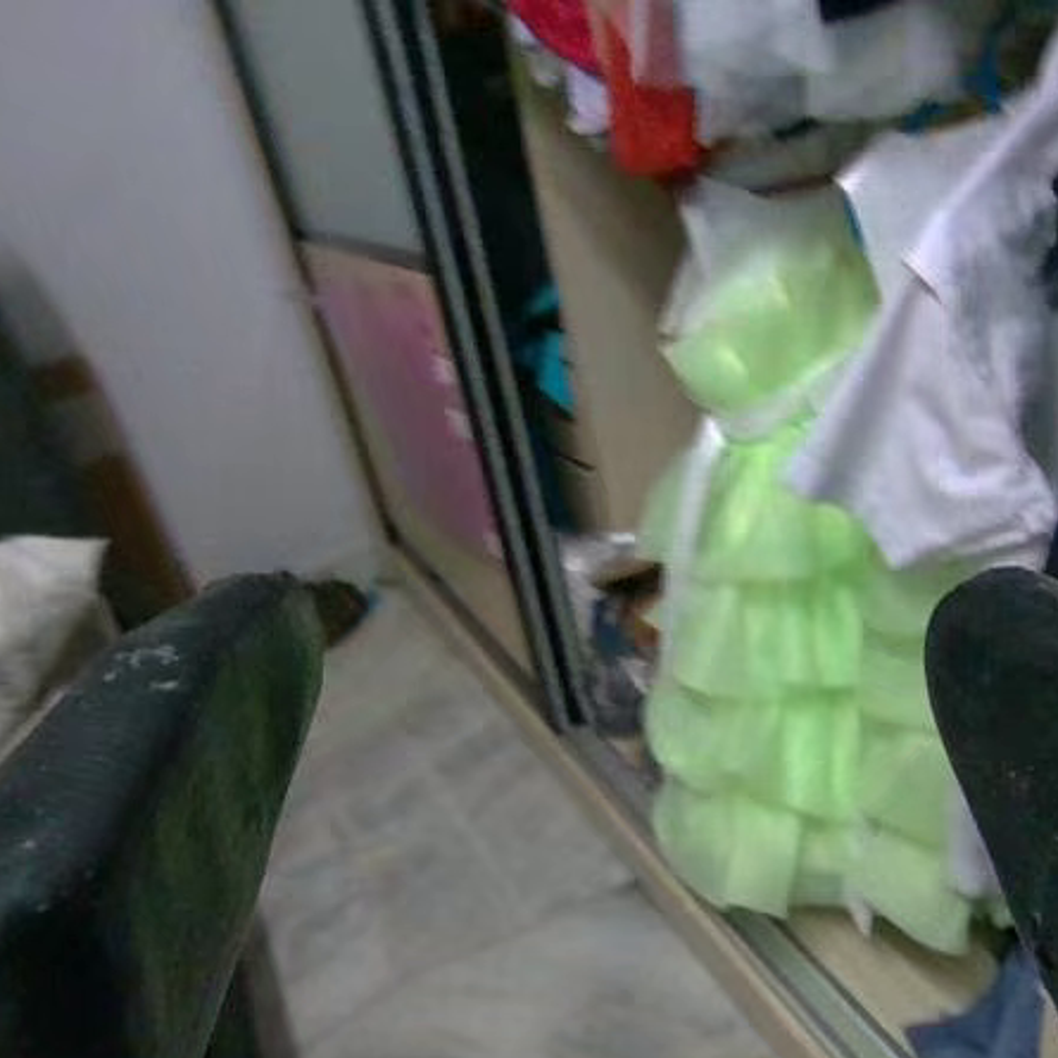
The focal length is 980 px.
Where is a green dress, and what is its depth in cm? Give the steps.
Location: (809, 785)
Opposite edges: (782, 228), (812, 903)
Apparent size = √((812 - 782)² + (903 - 228)²) = 676 px
Actual size ≈ 56.7 cm
Distance = focal length × actual size / apparent size = 980 × 56.7 / 676 = 82.2 cm
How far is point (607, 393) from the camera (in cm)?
99.8
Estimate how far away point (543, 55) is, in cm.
76.9
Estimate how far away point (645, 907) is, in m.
1.080
